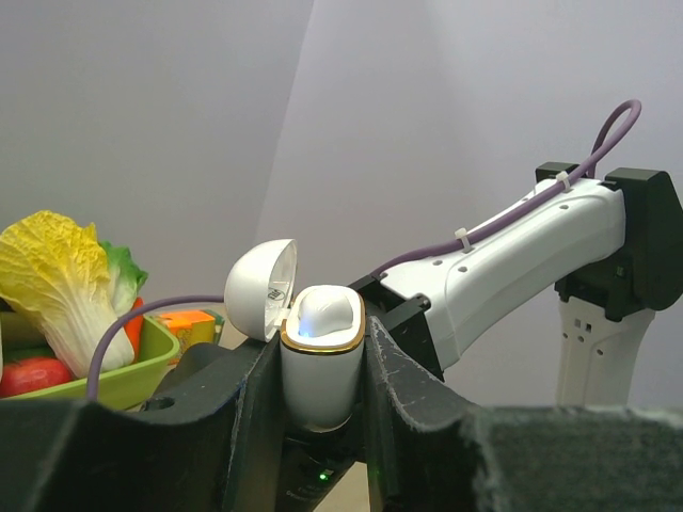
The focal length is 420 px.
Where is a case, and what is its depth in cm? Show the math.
Location: (319, 389)
Opposite edges: (257, 247), (353, 403)
Size in pixels = sqrt((353 - 257)^2 + (403 - 247)^2) = 183 px
Physical size: about 4.9 cm
Distance = focal length * physical size / size in pixels = 420 * 4.9 / 183 = 11.2 cm
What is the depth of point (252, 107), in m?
0.906
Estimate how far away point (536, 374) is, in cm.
73.2
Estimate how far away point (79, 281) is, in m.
0.469
